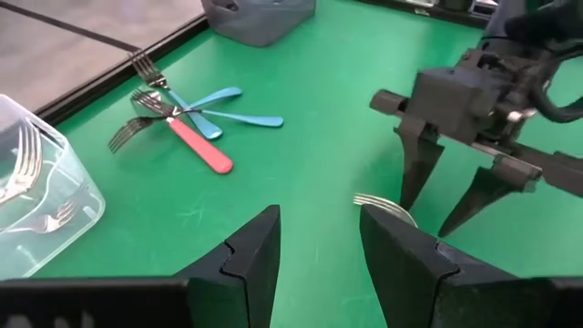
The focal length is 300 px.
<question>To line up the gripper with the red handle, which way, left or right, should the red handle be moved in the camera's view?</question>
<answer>right</answer>
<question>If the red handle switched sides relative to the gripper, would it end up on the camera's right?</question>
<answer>yes</answer>
